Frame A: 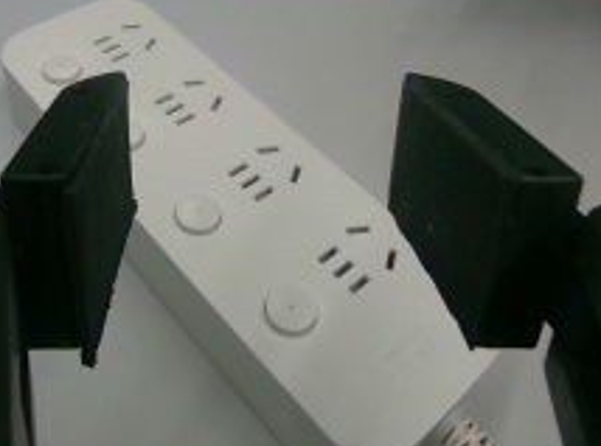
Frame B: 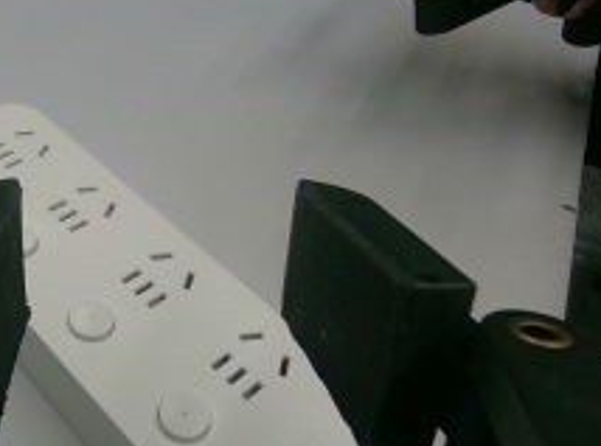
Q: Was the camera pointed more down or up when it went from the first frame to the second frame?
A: up
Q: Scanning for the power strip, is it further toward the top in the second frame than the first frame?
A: no
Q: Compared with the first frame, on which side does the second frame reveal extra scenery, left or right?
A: right
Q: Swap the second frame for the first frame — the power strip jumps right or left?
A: right
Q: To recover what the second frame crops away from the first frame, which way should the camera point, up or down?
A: down
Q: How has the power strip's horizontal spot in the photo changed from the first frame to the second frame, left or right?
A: left
